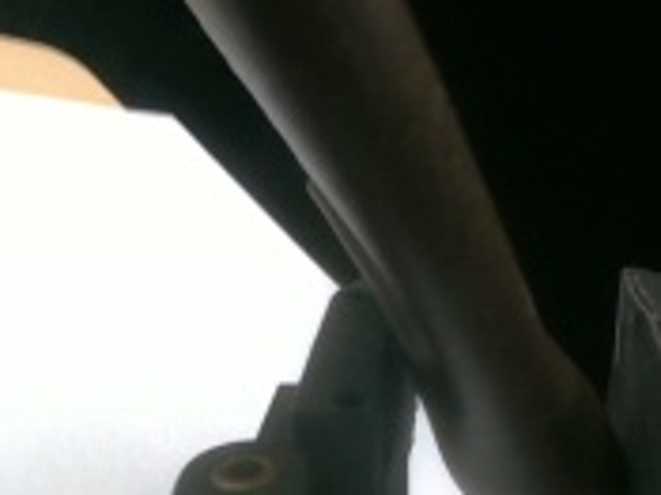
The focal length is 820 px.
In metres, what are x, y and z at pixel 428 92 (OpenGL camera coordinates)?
(0.009, 0.014, -0.073)

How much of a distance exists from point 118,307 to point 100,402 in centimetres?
6.2

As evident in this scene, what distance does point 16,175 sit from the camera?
1.317ft

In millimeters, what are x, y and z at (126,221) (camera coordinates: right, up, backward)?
(-100, 13, -426)

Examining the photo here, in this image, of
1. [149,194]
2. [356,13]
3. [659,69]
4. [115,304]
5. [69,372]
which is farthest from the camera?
[659,69]

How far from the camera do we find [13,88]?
51.4 centimetres

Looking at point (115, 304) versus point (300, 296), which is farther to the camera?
point (300, 296)

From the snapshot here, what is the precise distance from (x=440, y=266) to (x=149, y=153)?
1.469ft

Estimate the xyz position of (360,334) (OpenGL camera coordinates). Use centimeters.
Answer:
(0.4, -1.0, -9.3)

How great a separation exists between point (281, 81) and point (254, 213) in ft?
1.505

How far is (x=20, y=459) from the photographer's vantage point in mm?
268

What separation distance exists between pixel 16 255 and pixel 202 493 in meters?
0.306

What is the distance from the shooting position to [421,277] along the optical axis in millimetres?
79

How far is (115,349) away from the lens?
33.9cm

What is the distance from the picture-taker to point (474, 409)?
87 millimetres

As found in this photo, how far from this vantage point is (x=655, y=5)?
3.206 feet

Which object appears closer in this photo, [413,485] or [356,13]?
[356,13]

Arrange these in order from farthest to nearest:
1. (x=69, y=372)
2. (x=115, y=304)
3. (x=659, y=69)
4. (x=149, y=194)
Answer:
(x=659, y=69) → (x=149, y=194) → (x=115, y=304) → (x=69, y=372)

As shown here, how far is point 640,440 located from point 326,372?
3.6cm

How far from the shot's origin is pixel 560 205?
102.7 cm

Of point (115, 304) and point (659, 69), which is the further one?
point (659, 69)

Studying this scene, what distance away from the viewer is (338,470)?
7.7 centimetres

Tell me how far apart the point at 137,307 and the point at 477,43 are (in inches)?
32.27
